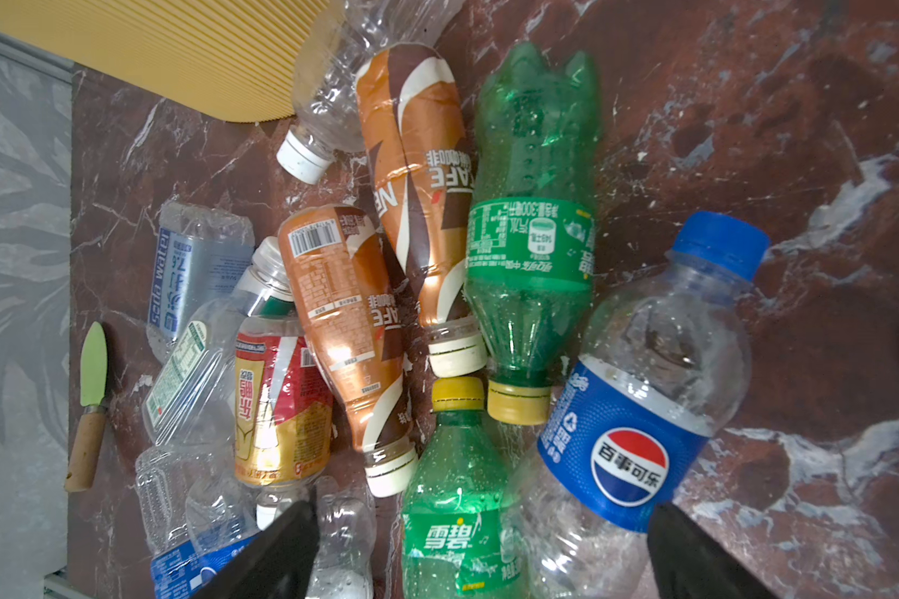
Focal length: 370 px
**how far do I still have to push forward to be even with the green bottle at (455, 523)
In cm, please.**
5.1 cm.

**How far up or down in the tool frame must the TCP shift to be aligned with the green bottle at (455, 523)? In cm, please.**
7.4 cm down.

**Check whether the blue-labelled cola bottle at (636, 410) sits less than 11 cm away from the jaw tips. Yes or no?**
Yes.

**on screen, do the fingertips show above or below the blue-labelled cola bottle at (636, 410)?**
Below.

